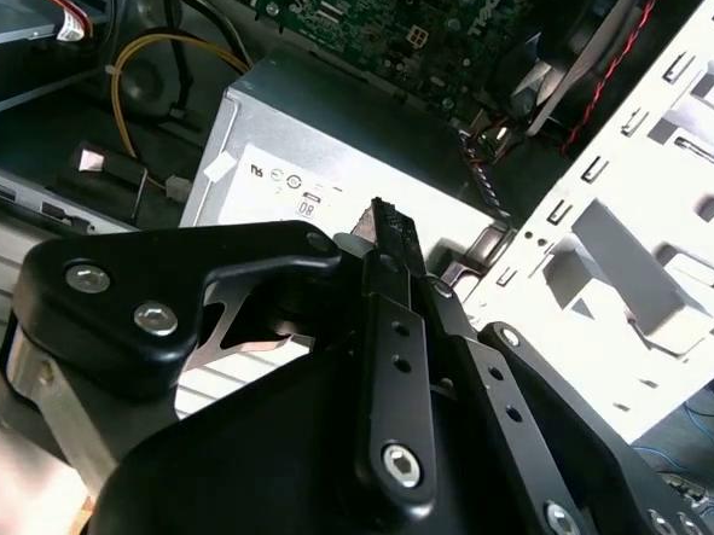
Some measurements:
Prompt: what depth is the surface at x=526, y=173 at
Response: It's roughly 23.8 centimetres from the lens.

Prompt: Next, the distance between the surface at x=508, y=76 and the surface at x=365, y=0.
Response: My estimate is 10.9 centimetres.

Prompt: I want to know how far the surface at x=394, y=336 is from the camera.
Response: Maybe 9.3 centimetres.

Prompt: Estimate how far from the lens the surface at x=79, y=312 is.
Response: Its depth is about 7.0 centimetres.

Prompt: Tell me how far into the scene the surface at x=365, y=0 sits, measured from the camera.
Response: The depth is 29.7 centimetres.

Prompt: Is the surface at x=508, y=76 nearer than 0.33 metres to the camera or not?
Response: Yes

